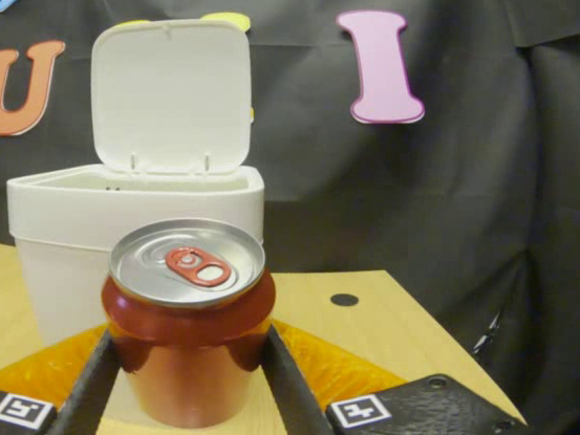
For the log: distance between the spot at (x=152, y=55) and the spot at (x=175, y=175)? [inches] 6.6 inches.
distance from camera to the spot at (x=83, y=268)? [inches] 7.9 inches.
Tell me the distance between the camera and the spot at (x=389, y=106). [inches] 25.6 inches.
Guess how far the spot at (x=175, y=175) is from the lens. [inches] 14.8 inches.
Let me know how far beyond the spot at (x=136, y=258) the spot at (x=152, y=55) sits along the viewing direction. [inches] 8.5 inches.
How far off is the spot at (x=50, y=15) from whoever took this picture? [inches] 22.4 inches.
